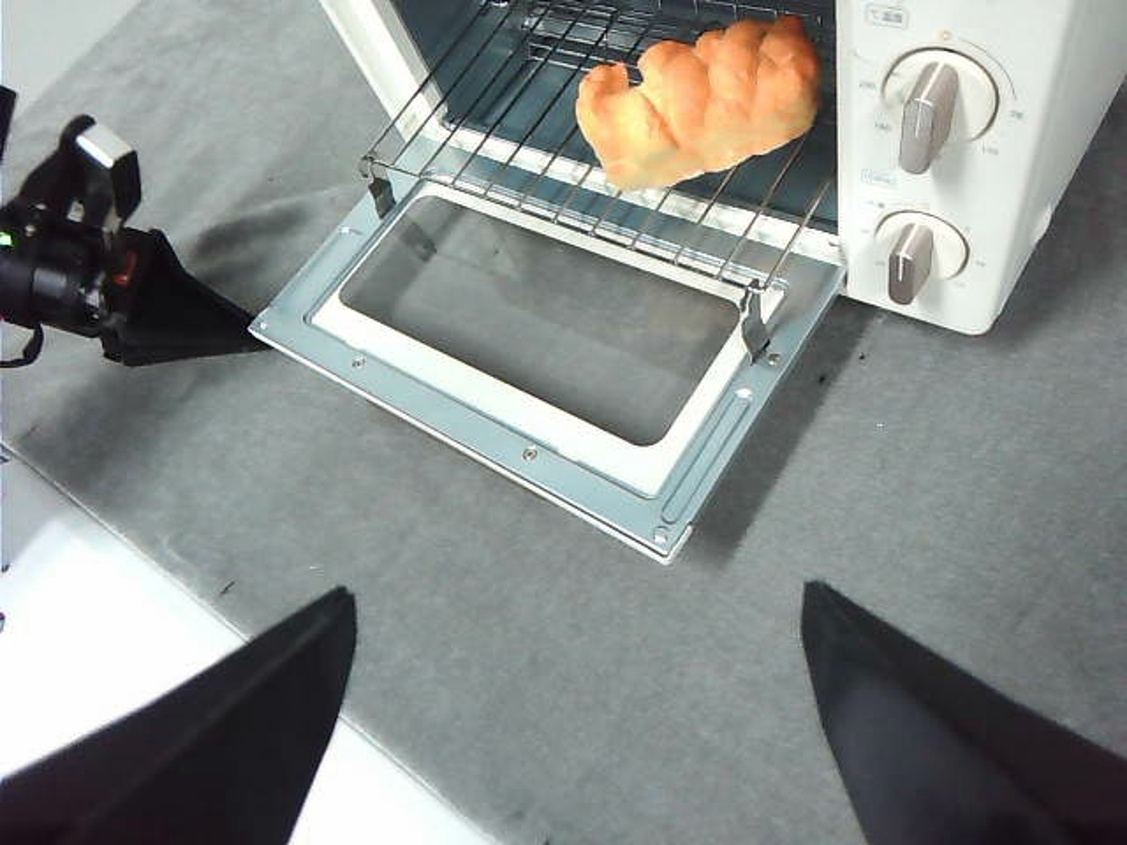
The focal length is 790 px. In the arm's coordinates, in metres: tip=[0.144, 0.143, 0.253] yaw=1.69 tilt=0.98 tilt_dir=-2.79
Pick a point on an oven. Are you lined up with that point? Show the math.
Oven: at (592, 335)
Spot straight below the gripper: (769, 805)
Error right in the image ≈ -0.068 m
Error up in the image ≈ 0.240 m
Image right, in the arm's axes = (cos(yaw), sin(yaw)) = (cos(1.69), sin(1.69)) = (-0.119, 0.993)
Image up, in the arm's axes = (-sin(yaw), cos(yaw)) = (-0.993, -0.119)
Move = error right × image right + error up × image up = -0.068 × (-0.119, 0.993) + 0.240 × (-0.993, -0.119) = (-0.230, -0.096) m
New position = tip + move = (0.144, 0.143) + (-0.230, -0.096) = (-0.086, 0.047) m
Distance to move = √((-0.230)² + (-0.096)²) = 0.249 m
Lined up (within 0.02 m)? 0.249 ≥ 0.02, so no
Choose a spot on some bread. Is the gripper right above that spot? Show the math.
Bread: at (726, 97)
Spot straight below the gripper: (769, 805)
Error right in the image ≈ 0.028 m (as if seen from straight overhead; perspective puts the point's pixel left of the landing spot)
Error up in the image ≈ 0.254 m
Image right, in the arm's axes = (cos(yaw), sin(yaw)) = (cos(1.69), sin(1.69)) = (-0.119, 0.993)
Image up, in the arm's axes = (-sin(yaw), cos(yaw)) = (-0.993, -0.119)
Move = error right × image right + error up × image up = 0.028 × (-0.119, 0.993) + 0.254 × (-0.993, -0.119) = (-0.256, -0.002) m
New position = tip + move = (0.144, 0.143) + (-0.256, -0.002) = (-0.112, 0.141) m
Distance to move = √((-0.256)² + (-0.002)²) = 0.256 m
Lined up (within 0.02 m)? 0.256 ≥ 0.02, so no
